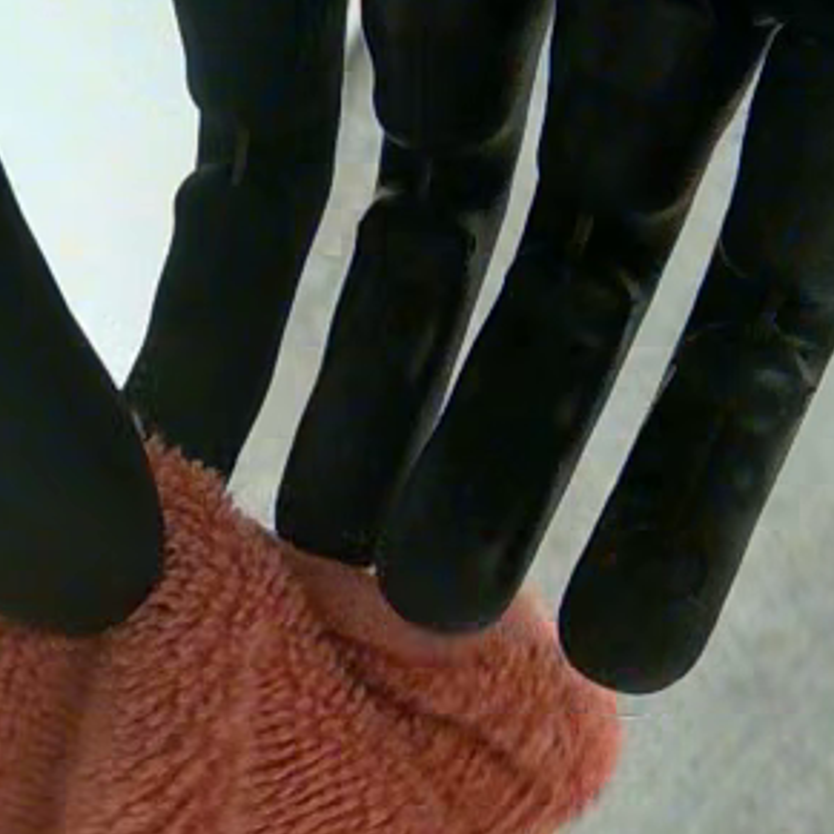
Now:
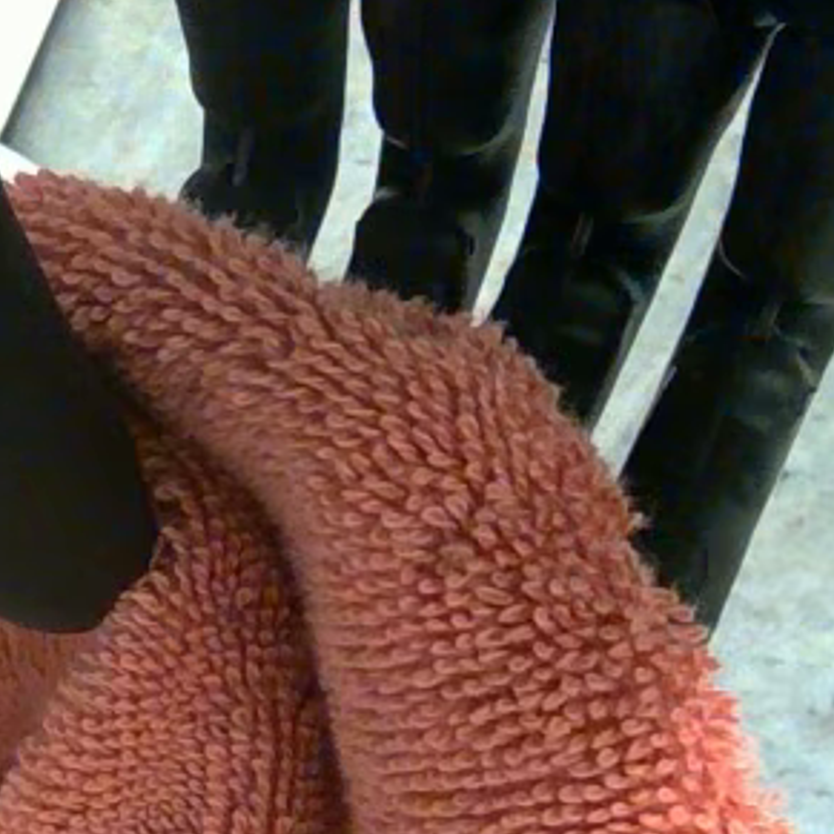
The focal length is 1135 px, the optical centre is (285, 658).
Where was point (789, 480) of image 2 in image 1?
out of view
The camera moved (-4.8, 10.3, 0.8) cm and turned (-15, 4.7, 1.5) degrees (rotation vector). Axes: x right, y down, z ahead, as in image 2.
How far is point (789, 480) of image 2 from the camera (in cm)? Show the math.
In image 1: out of view, so can't triangulate
Depth ≈ 62.5 cm
